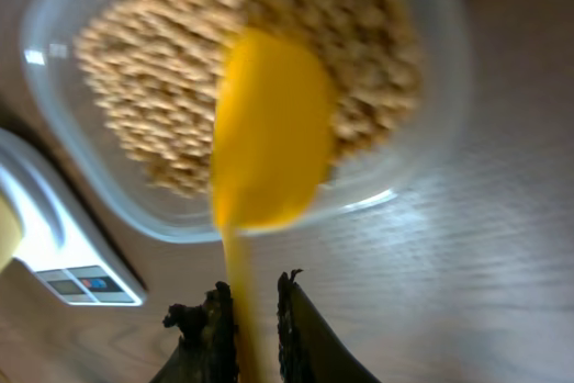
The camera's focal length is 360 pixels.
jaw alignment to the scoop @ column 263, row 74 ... right 0.2 inches, up 2.2 inches
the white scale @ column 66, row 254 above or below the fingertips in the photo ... above
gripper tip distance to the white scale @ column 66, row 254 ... 12.2 inches
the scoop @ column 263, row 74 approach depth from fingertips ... 2.1 inches
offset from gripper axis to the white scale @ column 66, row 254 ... left 6.9 inches, down 5.2 inches
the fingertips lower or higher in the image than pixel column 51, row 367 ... higher
